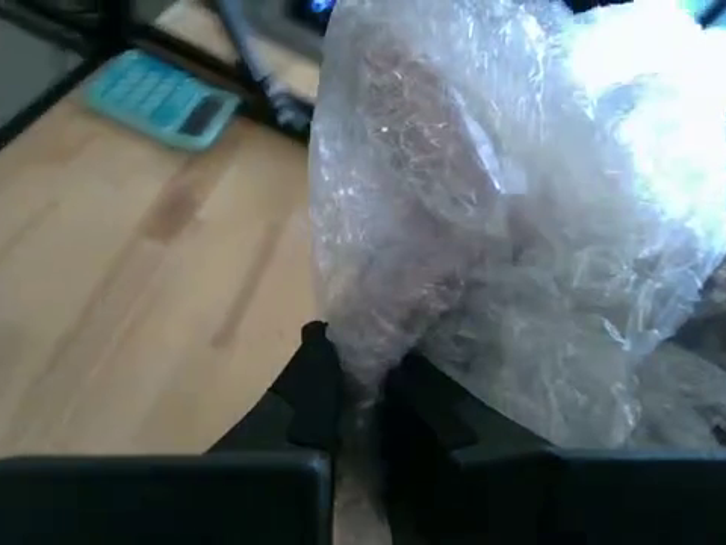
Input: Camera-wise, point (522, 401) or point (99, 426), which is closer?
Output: Point (522, 401).
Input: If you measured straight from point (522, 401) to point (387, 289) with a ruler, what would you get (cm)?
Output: Approximately 3.3 cm.
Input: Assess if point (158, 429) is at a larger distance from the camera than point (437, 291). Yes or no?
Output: Yes.
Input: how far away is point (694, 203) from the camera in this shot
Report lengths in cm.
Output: Approximately 10.7 cm.
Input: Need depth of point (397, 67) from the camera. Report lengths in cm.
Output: Approximately 9.4 cm.
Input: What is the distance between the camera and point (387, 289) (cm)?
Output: Approximately 9.1 cm.
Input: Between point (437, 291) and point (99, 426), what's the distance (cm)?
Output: Approximately 35.5 cm.
